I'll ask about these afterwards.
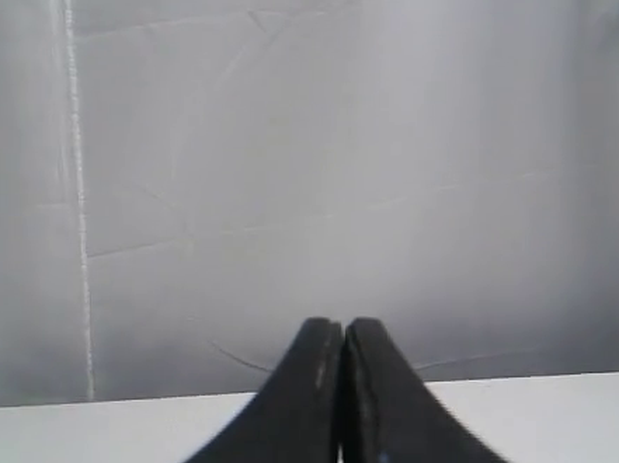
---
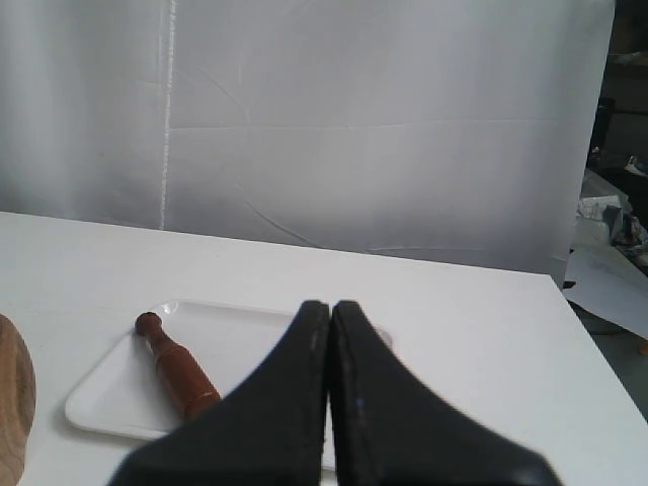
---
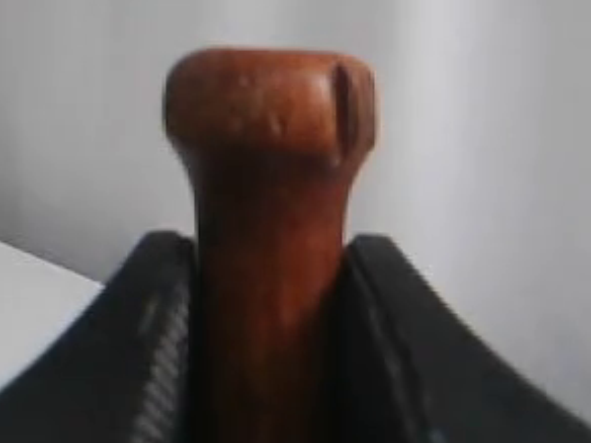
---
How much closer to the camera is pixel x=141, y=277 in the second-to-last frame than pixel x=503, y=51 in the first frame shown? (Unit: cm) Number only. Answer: 13.3
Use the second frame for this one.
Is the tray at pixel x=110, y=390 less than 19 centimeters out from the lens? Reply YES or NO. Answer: NO
